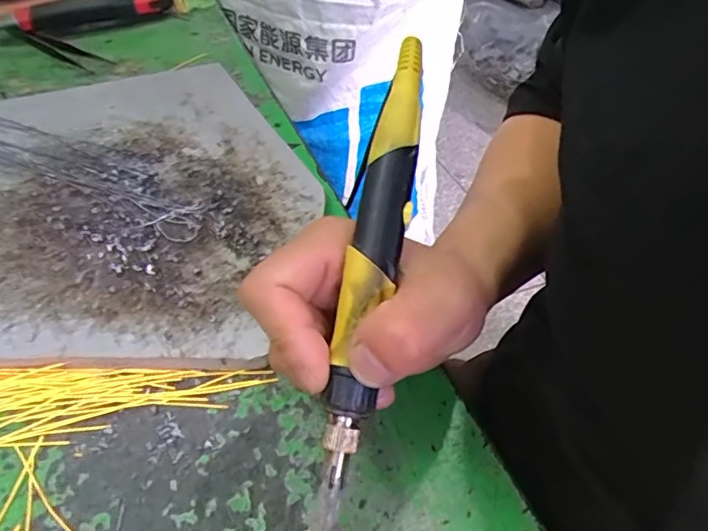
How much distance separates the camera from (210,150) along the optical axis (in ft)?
1.139

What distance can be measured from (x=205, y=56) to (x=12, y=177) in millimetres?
207

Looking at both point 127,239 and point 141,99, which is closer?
point 127,239

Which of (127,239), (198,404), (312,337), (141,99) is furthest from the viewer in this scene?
(141,99)

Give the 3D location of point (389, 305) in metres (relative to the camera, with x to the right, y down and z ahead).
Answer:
(0.012, 0.013, 0.172)

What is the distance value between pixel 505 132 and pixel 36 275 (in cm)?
27.6

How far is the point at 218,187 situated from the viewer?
0.320 m

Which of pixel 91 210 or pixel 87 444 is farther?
pixel 91 210

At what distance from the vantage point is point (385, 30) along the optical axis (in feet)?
1.970

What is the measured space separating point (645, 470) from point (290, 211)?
0.217m

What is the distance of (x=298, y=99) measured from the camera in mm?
638

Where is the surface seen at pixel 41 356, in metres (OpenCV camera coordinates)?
(-0.138, 0.040, 0.235)

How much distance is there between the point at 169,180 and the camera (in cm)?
32.5

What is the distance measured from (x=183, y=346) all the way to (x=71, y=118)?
22.5 cm

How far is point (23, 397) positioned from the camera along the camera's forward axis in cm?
22.9

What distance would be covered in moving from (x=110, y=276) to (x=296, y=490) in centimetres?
14.2

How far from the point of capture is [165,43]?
481 mm

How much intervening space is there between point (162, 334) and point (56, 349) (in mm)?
46

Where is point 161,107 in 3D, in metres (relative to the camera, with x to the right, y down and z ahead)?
(-0.139, -0.114, 0.382)

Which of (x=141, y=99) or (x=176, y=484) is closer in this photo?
(x=176, y=484)

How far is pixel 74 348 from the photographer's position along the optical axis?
23.9 cm

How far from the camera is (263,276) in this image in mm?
179

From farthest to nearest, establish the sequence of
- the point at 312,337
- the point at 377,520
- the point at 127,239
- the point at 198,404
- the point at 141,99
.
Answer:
1. the point at 141,99
2. the point at 127,239
3. the point at 198,404
4. the point at 377,520
5. the point at 312,337
